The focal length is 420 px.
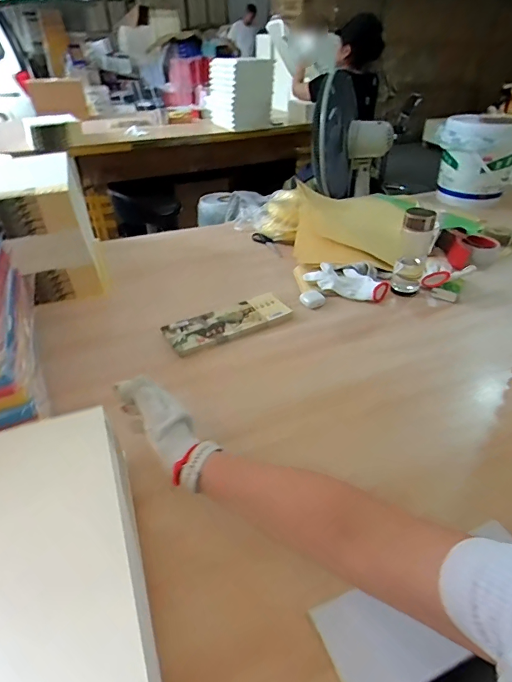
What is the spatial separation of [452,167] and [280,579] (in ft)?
4.62

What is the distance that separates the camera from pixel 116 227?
8.405 ft

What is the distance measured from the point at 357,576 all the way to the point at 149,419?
0.913 feet

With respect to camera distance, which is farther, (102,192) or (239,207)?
(102,192)

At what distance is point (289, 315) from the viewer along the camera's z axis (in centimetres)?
88.2

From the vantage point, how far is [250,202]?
1280 millimetres

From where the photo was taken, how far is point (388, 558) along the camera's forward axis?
0.37 meters

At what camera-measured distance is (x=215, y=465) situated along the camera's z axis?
479 millimetres

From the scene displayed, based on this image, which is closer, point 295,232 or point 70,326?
point 70,326

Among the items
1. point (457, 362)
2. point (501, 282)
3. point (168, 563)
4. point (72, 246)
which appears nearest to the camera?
point (168, 563)

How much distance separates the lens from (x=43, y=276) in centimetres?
91.6

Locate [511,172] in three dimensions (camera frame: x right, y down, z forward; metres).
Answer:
(0.845, -0.559, 1.382)

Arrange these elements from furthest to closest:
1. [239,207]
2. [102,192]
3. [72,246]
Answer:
[102,192]
[239,207]
[72,246]

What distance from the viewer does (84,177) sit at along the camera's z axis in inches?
91.74

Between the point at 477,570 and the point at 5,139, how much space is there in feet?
9.47

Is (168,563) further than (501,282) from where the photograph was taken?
No

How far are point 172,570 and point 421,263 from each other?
0.83 m

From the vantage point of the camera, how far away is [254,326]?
2.771ft

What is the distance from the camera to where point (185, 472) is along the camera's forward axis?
0.48m

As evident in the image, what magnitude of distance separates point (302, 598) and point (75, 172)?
2423mm

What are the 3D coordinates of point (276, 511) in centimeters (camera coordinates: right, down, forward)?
(2.1, 17.5, 42.9)

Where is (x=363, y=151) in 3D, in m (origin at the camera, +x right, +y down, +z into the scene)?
(0.378, -0.668, 1.471)

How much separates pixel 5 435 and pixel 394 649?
1.574ft
